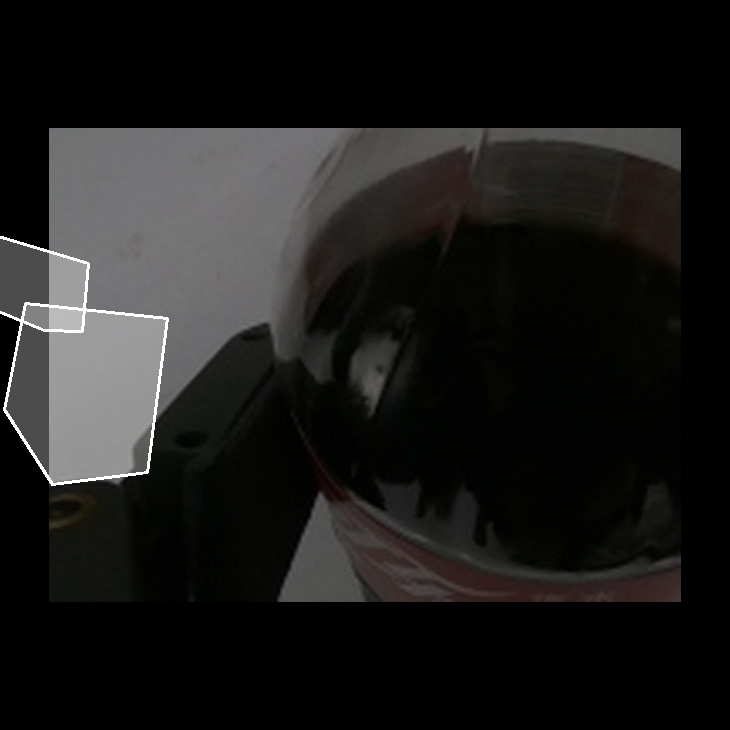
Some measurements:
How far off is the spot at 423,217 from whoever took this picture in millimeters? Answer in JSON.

{"answer_mm": 65}

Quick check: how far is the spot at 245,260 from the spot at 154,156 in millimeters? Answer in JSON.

{"answer_mm": 65}

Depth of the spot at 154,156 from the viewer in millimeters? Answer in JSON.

{"answer_mm": 291}

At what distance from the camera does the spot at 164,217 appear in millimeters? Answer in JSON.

{"answer_mm": 274}

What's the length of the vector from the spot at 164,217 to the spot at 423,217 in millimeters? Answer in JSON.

{"answer_mm": 225}

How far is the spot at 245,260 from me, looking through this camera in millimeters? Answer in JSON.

{"answer_mm": 260}

